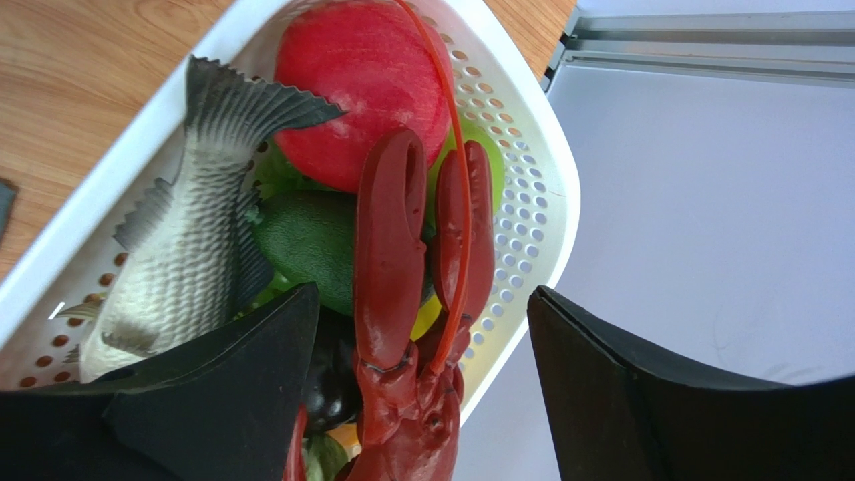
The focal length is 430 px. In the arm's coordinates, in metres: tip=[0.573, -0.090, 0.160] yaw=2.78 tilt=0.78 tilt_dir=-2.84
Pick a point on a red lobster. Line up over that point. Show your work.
Red lobster: pixel (387, 260)
Going straight down, the gripper lands at: (416, 285)
Offset right in the image ≈ -0.010 m
Offset up in the image ≈ 0.011 m
Image right, in the arm's axes = (cos(yaw), sin(yaw)) = (cos(2.78), sin(2.78)) = (-0.935, 0.354)
Image up, in the arm's axes = (-sin(yaw), cos(yaw)) = (-0.354, -0.935)
Move = offset right × image right + offset up × image up = -0.010 × (-0.935, 0.354) + 0.011 × (-0.354, -0.935) = (0.005, -0.014) m
New position = tip + move = (0.573, -0.090) + (0.005, -0.014) = (0.578, -0.104) m
Length of the move = √(0.005² + (-0.014)²) = 0.015 m
Lined up before moving (within 0.02 m)? 0.015 < 0.02, so yes
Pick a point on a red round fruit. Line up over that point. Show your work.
Red round fruit: pixel (351, 80)
Going straight down, the gripper lands at: (416, 285)
Offset right in the image ≈ -0.002 m
Offset up in the image ≈ 0.067 m
Image right, in the arm's axes = (cos(yaw), sin(yaw)) = (cos(2.78), sin(2.78)) = (-0.935, 0.354)
Image up, in the arm's axes = (-sin(yaw), cos(yaw)) = (-0.354, -0.935)
Move = offset right × image right + offset up × image up = -0.002 × (-0.935, 0.354) + 0.067 × (-0.354, -0.935) = (-0.022, -0.063) m
New position = tip + move = (0.573, -0.090) + (-0.022, -0.063) = (0.551, -0.153) m
Length of the move = √((-0.022)² + (-0.063)²) = 0.067 m
Lined up before moving (within 0.02 m)? 0.067 ≥ 0.02, so no
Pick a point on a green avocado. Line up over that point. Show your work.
Green avocado: pixel (301, 236)
Going straight down, the gripper lands at: (416, 285)
Offset right in the image ≈ -0.021 m
Offset up in the image ≈ 0.008 m
Image right, in the arm's axes = (cos(yaw), sin(yaw)) = (cos(2.78), sin(2.78)) = (-0.935, 0.354)
Image up, in the arm's axes = (-sin(yaw), cos(yaw)) = (-0.354, -0.935)
Move = offset right × image right + offset up × image up = -0.021 × (-0.935, 0.354) + 0.008 × (-0.354, -0.935) = (0.017, -0.015) m
New position = tip + move = (0.573, -0.090) + (0.017, -0.015) = (0.590, -0.105) m
Length of the move = √(0.017² + (-0.015)²) = 0.023 m
Lined up before moving (within 0.02 m)? 0.023 ≥ 0.02, so no
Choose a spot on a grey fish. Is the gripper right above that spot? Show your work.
Grey fish: pixel (181, 250)
Going straight down, the gripper lands at: (416, 285)
Offset right in the image ≈ -0.063 m
Offset up in the image ≈ 0.010 m
Image right, in the arm's axes = (cos(yaw), sin(yaw)) = (cos(2.78), sin(2.78)) = (-0.935, 0.354)
Image up, in the arm's axes = (-sin(yaw), cos(yaw)) = (-0.354, -0.935)
Move = offset right × image right + offset up × image up = -0.063 × (-0.935, 0.354) + 0.010 × (-0.354, -0.935) = (0.055, -0.032) m
New position = tip + move = (0.573, -0.090) + (0.055, -0.032) = (0.628, -0.122) m
Length of the move = √(0.055² + (-0.032)²) = 0.064 m
Lined up (within 0.02 m)? 0.064 ≥ 0.02, so no
